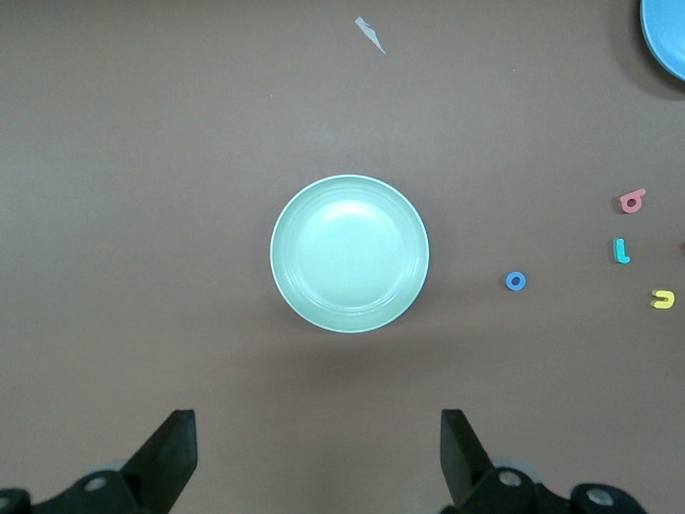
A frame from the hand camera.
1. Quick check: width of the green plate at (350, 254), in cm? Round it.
20
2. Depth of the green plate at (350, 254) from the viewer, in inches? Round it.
21
